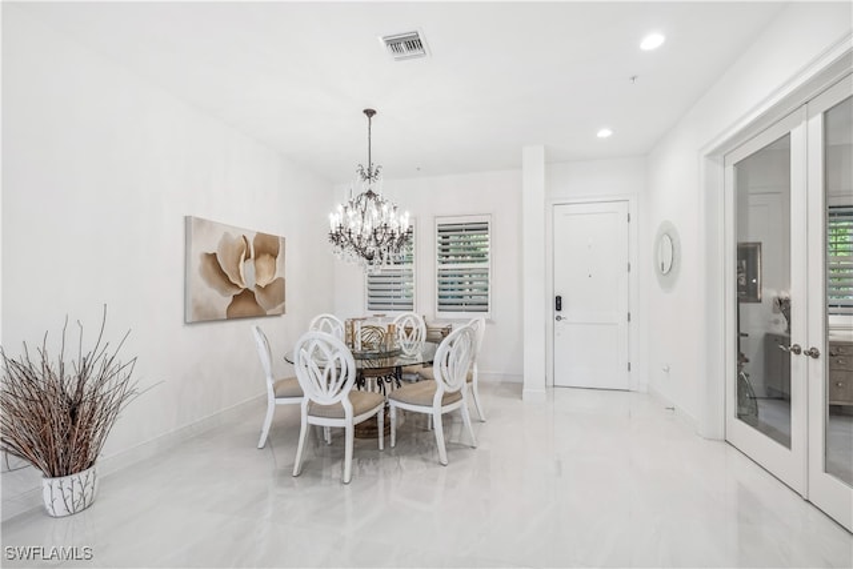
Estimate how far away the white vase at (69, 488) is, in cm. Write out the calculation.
Edge pixels: (42, 498), (97, 485)
Physical span ≈ 31.3 cm
Span in pixels = √((97 − 42)² + (498 − 485)²) = 57 px
Focal length ≈ 410 px
Distance = focal length × physical span / span in pixels = 410 × 31.3 / 57 = 225.1 cm
